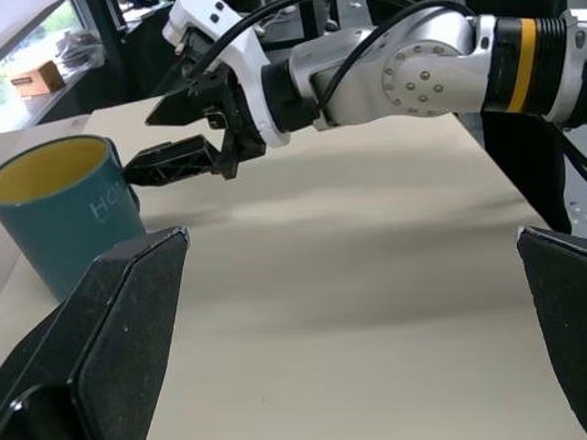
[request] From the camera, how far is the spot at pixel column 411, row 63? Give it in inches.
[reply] 11.3 in
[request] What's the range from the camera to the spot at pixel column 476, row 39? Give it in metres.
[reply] 0.286 m
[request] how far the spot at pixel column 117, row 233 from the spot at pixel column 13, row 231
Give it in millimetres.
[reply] 61 mm
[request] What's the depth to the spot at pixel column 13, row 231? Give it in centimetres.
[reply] 31.2 cm
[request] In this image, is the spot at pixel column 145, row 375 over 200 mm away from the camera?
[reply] no
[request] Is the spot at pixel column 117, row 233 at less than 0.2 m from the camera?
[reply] no
